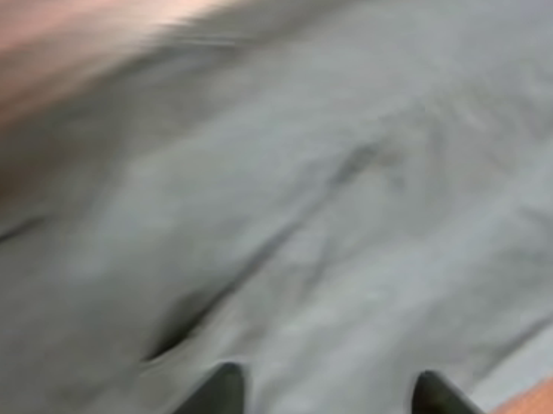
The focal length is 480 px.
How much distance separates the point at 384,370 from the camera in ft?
0.910

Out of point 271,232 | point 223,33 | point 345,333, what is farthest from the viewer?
point 345,333

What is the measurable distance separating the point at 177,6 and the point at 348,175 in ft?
0.362

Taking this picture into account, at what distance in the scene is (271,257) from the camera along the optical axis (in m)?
0.243

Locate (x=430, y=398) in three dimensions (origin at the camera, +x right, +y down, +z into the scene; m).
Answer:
(0.026, 0.032, 0.078)

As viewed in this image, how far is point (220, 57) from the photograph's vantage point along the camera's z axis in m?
0.219

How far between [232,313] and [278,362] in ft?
0.129

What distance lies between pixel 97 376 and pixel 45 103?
0.121 m

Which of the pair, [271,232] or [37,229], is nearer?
[37,229]

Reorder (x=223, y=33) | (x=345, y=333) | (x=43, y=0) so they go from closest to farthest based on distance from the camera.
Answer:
(x=43, y=0), (x=223, y=33), (x=345, y=333)

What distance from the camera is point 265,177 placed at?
0.234 meters

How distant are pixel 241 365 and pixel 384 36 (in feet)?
0.598

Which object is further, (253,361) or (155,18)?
(253,361)

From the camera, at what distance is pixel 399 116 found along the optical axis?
25.1cm

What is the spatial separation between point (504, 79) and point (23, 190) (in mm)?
250

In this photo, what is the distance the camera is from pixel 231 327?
0.796ft

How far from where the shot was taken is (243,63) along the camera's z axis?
0.222 meters

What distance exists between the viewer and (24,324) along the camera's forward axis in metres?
0.214

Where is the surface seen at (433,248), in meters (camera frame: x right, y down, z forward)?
(0.092, 0.024, 0.272)

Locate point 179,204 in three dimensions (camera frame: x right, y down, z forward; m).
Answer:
(-0.043, -0.001, 0.224)

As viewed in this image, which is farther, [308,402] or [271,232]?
[308,402]

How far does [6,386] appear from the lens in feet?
0.709

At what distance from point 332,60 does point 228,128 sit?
0.201 ft
